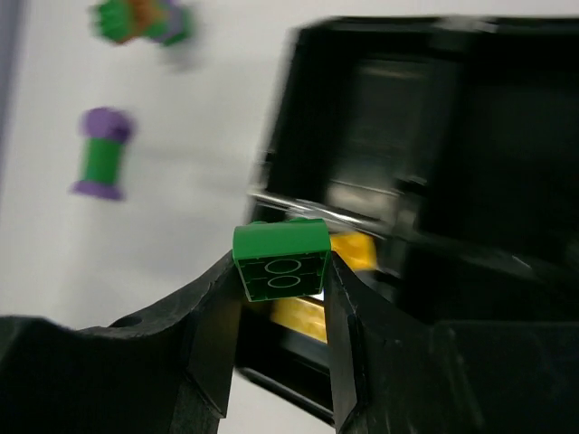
Estimate the extra distance from the camera to the surface at (52, 182) compared with the surface at (282, 90). Use centimetres. A rough figure will do. -> 27
What's the distance to the surface at (33, 243) from the camera position? Use centimetres. A rough figure will do. -> 57
Next: the surface at (314, 361) or the surface at (428, 184), which is closer to the camera? -> surface at (428, 184)
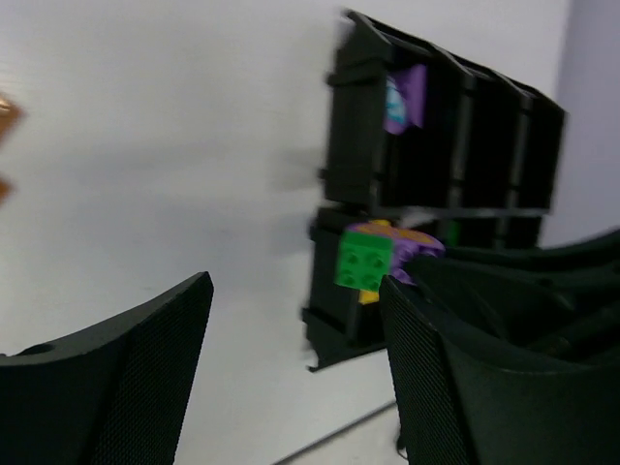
Estimate the extra distance from the camera to the surface at (609, 187) compared with the surface at (489, 219). Use centimetres. A rough figure will do. -> 15
What's the distance to the surface at (576, 186) from the camera position? Use centimetres. A rough figure will do. -> 65
Next: the surface at (31, 139) or the surface at (296, 220), which is closer to the camera? -> surface at (31, 139)
